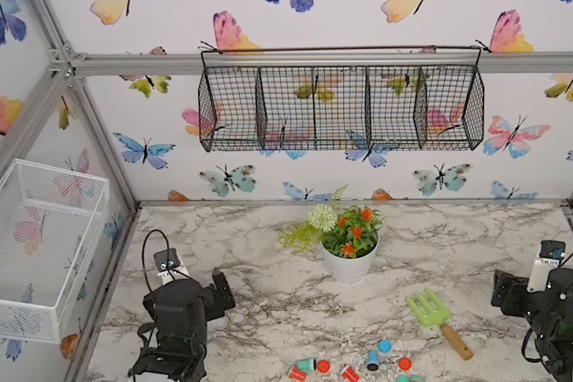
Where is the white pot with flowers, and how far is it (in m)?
(347, 236), 0.972 m
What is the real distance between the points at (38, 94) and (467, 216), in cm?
98.4
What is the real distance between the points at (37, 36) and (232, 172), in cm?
48.3
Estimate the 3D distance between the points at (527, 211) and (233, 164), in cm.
76.9
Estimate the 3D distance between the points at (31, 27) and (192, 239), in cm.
53.3
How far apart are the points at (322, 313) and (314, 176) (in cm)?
38.1
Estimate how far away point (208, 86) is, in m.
0.97
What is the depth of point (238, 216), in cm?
121.3
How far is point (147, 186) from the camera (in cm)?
124.2
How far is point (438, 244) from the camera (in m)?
1.15
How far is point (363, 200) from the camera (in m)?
1.27
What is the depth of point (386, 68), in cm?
94.8
